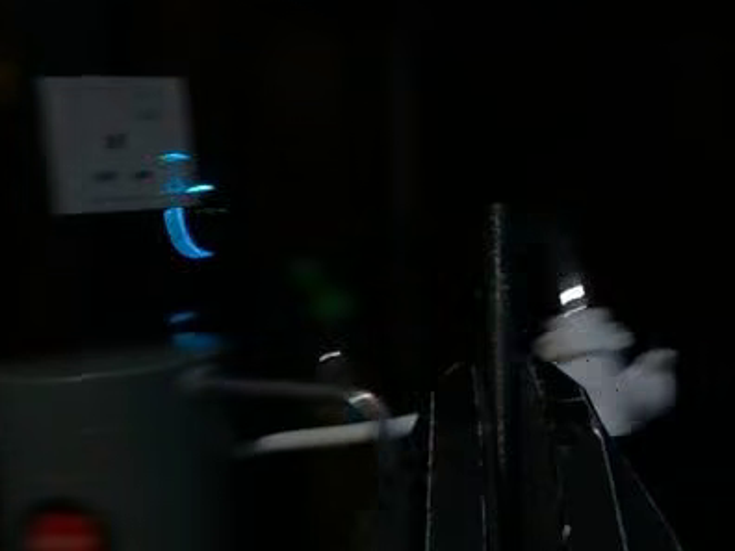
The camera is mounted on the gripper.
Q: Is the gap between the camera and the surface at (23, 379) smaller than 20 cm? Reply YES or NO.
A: NO
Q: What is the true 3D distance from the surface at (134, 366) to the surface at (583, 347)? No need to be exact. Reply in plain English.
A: The straight-line distance between the surface at (134, 366) and the surface at (583, 347) is 21 cm.
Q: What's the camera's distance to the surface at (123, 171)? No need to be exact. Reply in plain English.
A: Relative to the camera, the surface at (123, 171) sits at a depth of 47 cm.
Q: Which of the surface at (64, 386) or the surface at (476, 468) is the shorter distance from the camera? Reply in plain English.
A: The surface at (64, 386) and the surface at (476, 468) differ in depth, and the closer of them is the surface at (476, 468).
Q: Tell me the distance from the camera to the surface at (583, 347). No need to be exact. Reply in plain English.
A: The range from the camera to the surface at (583, 347) is 33 cm.
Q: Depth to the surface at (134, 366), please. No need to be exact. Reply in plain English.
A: The surface at (134, 366) has a depth from the camera of 38 cm.
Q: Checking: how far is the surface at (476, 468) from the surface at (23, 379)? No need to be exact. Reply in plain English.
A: The distance of the surface at (476, 468) from the surface at (23, 379) is about 33 cm.
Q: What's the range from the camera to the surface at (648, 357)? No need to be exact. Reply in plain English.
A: The distance between the lens and the surface at (648, 357) is 34 cm.
